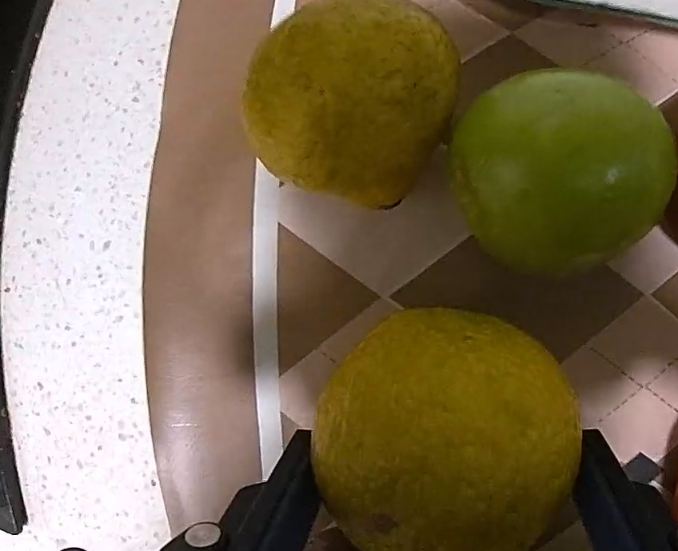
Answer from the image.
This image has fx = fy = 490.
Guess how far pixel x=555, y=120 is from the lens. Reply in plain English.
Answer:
I'd estimate 9.4 cm.
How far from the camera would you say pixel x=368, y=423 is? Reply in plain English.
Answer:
Pixel x=368, y=423 sits about 8.8 cm away.
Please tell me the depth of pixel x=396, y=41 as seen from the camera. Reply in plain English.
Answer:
I'd say 10.2 cm.
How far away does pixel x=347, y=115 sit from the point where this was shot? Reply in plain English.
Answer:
It's roughly 10.5 cm from the lens.
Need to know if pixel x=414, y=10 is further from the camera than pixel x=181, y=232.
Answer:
No
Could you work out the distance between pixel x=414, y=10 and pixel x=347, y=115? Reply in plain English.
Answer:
Roughly 3.2 cm in a straight line.
